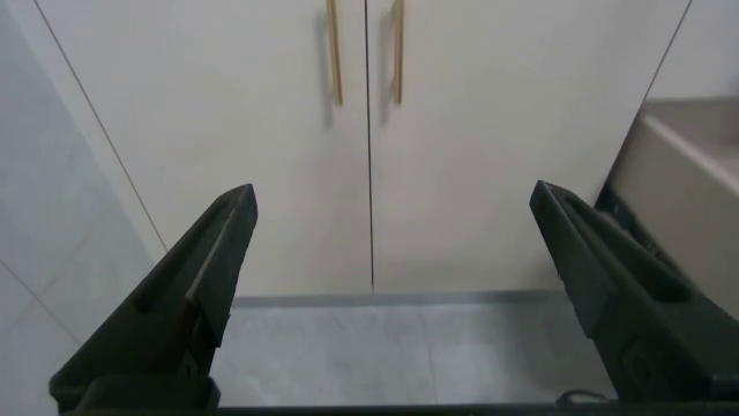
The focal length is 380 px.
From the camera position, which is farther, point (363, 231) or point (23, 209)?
point (363, 231)

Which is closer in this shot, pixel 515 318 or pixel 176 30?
pixel 176 30

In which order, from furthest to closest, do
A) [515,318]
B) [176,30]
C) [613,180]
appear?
[515,318]
[613,180]
[176,30]

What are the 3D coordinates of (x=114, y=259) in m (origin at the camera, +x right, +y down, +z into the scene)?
(-0.447, 0.083, 0.662)

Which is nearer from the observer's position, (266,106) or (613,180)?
(266,106)

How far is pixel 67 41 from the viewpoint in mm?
494

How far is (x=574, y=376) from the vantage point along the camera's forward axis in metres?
0.825

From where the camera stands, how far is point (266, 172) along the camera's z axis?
25.00 inches

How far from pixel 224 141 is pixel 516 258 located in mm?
608

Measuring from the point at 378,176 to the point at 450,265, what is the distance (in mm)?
284

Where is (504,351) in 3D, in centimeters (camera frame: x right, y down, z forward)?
(32.1, 32.7, 87.6)

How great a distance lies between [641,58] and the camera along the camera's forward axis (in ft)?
1.677

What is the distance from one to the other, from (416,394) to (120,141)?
745 mm

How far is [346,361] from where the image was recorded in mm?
880

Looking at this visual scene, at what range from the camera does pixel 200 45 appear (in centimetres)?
49.7

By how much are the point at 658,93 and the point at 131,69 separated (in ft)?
2.483

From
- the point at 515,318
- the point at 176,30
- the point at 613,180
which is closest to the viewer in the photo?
the point at 176,30

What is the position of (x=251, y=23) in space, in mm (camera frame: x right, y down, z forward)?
(-148, -241, 479)

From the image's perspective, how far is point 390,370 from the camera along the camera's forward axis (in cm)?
85.6

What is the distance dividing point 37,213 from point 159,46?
28.4 centimetres

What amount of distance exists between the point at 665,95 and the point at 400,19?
416 millimetres

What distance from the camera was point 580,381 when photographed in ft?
2.670

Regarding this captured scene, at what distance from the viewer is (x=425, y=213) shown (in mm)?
700
